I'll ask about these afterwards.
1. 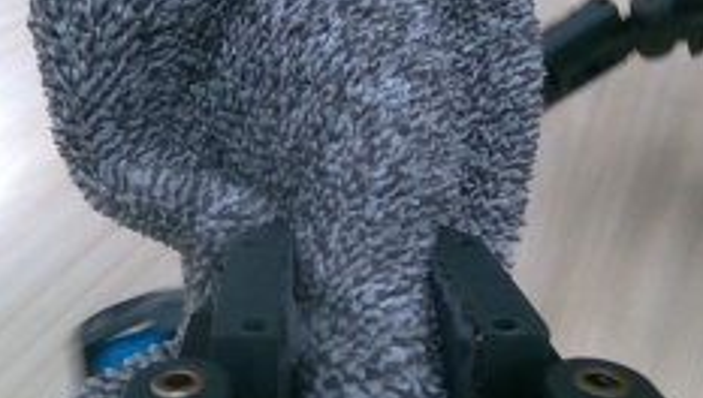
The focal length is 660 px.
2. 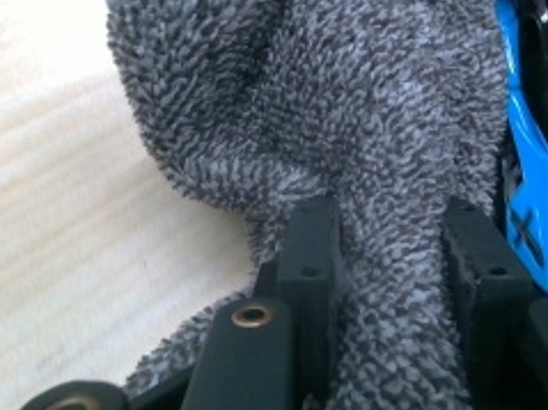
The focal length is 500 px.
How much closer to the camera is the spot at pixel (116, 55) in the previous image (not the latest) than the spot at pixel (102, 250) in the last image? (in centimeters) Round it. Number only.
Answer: 4
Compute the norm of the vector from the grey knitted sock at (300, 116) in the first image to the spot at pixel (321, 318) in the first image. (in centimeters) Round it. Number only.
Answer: 3
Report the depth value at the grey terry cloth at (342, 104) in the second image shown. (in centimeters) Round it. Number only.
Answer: 9
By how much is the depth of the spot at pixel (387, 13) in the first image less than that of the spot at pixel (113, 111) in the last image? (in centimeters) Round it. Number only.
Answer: 5
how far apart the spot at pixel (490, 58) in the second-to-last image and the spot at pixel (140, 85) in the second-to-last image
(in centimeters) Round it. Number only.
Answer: 5
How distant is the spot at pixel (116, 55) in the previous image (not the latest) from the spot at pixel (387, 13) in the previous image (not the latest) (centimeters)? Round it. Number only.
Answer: 4
